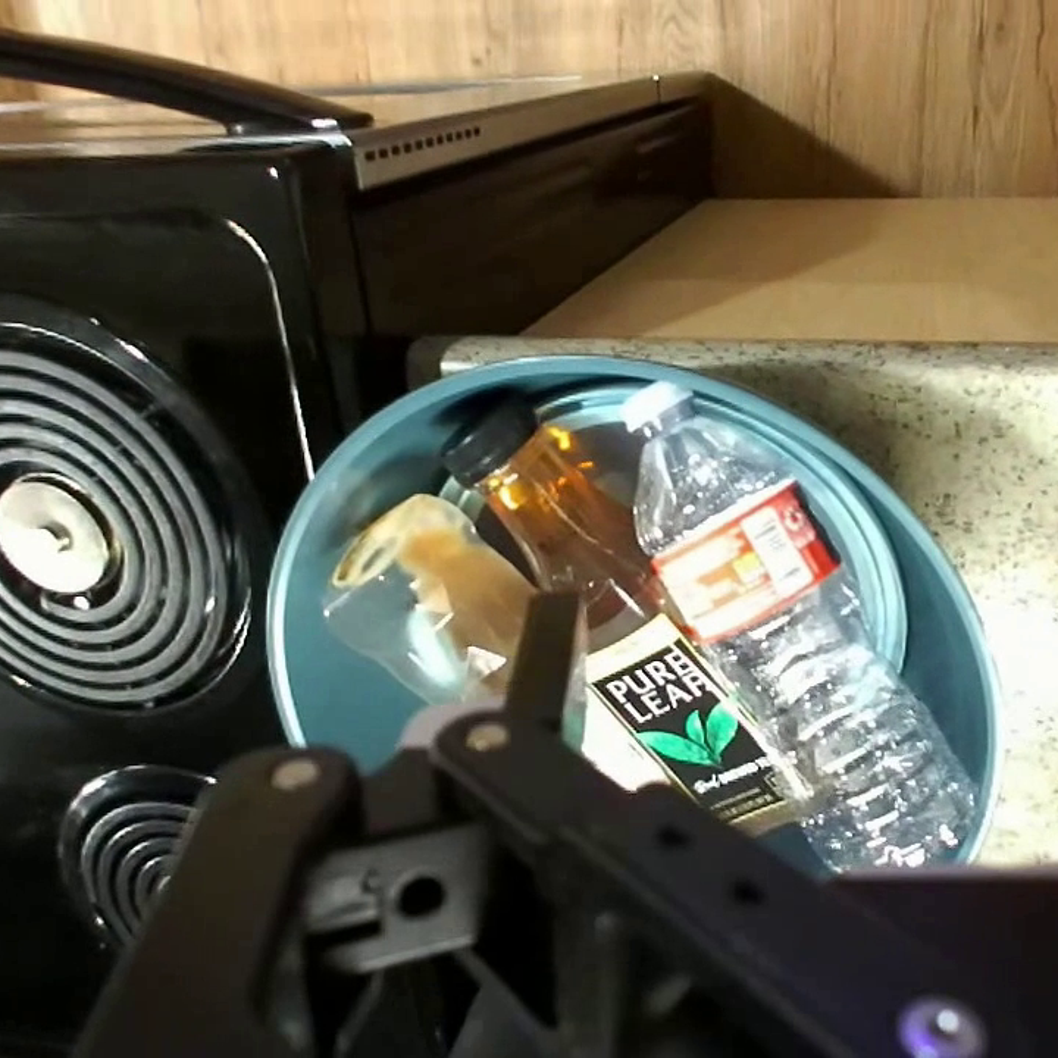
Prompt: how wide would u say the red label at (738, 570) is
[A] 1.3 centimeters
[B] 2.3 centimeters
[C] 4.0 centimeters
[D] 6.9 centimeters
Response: [C] 4.0 centimeters

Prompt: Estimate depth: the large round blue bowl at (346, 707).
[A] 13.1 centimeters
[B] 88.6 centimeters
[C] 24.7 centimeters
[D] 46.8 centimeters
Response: [D] 46.8 centimeters

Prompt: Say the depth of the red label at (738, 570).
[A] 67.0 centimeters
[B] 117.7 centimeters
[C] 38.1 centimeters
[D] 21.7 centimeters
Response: [C] 38.1 centimeters

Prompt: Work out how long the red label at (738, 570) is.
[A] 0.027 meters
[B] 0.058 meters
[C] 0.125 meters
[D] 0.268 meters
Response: [B] 0.058 meters

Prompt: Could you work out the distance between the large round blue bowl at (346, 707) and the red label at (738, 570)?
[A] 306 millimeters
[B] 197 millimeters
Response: [B] 197 millimeters

